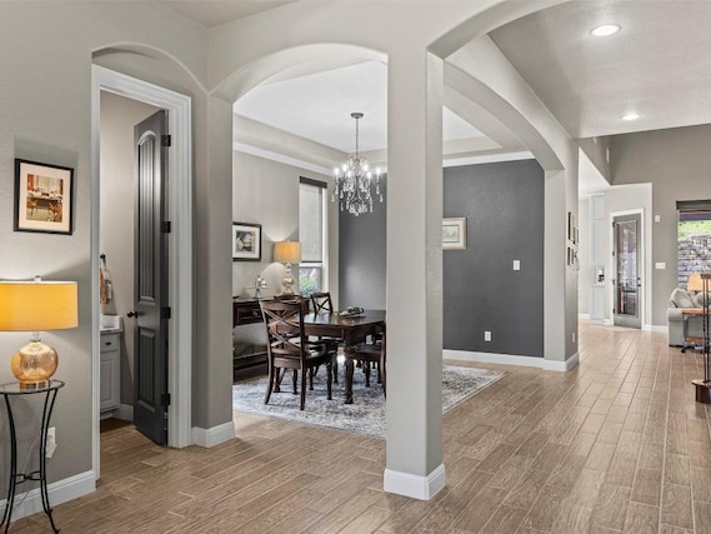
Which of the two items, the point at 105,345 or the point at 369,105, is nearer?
the point at 105,345

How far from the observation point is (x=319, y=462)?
134 inches

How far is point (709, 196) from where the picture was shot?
9.75 m

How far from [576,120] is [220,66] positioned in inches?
164

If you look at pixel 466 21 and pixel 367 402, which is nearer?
pixel 466 21

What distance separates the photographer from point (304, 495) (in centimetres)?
291

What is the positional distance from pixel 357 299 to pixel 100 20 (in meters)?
5.66

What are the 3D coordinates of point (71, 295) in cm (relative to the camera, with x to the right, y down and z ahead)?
(-134, 14, 253)

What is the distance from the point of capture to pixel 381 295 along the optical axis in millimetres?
7964

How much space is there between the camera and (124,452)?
3609 mm

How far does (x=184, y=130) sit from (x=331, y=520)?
2645 millimetres

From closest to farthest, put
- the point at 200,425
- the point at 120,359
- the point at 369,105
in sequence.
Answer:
the point at 200,425 < the point at 120,359 < the point at 369,105

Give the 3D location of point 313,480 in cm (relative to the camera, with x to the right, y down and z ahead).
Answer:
(-25, 126, 311)

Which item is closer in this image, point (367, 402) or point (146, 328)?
point (146, 328)

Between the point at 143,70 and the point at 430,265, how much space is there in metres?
2.22

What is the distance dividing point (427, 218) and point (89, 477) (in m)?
2.36

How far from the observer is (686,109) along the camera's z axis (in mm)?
5602

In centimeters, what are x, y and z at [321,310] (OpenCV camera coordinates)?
(-45, 58, 704)

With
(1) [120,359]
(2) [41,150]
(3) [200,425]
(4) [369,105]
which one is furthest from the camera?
(4) [369,105]

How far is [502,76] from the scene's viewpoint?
4.13 m

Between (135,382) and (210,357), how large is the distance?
87 centimetres

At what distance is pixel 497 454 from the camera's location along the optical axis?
3.53 m

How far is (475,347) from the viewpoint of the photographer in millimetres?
7209
